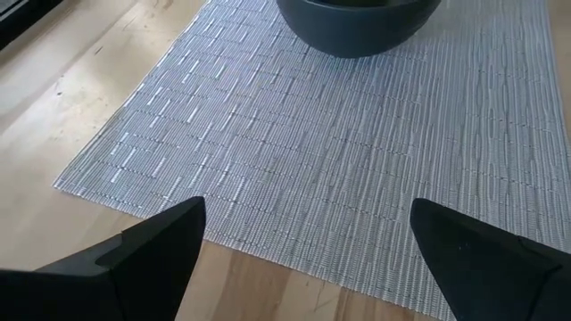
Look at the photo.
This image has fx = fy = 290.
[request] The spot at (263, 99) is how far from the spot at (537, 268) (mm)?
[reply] approx 228mm
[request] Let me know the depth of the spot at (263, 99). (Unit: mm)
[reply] The spot at (263, 99) sits about 260mm away.
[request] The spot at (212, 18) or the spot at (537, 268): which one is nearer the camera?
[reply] The spot at (537, 268) is closer to the camera.
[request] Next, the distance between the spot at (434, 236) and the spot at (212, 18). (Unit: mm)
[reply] It comes to 328mm.
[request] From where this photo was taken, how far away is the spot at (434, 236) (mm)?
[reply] The spot at (434, 236) sits about 93mm away.
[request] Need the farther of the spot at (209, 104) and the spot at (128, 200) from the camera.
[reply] The spot at (209, 104) is farther.
